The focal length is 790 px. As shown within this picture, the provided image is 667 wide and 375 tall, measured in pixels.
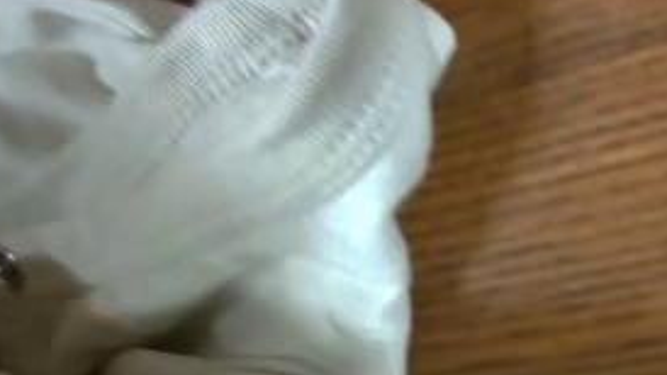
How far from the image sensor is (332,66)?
117mm

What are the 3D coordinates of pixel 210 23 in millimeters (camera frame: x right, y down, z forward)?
(-18, -25, 127)

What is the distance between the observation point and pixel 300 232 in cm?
12.6

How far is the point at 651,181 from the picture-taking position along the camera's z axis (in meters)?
0.12

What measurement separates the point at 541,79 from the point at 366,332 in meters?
0.05

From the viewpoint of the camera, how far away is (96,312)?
0.15 m

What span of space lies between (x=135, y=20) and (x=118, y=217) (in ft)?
0.11

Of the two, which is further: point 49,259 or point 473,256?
point 49,259

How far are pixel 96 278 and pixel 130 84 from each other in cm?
3.8

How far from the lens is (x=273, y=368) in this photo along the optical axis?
0.14 meters

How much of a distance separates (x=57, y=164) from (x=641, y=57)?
0.10m

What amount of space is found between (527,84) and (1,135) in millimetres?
98

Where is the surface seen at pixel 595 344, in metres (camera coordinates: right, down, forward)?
(0.044, 0.026, 0.127)

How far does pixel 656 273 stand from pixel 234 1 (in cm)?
7.8

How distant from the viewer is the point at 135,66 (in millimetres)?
139

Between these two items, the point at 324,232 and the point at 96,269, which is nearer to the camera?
the point at 324,232

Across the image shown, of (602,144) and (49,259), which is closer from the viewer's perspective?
(602,144)

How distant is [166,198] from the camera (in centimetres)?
13.8

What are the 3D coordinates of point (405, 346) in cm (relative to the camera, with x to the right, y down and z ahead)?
(1.2, 2.7, 13.2)

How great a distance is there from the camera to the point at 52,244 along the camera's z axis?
0.16 m

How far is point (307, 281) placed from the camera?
5.17 inches
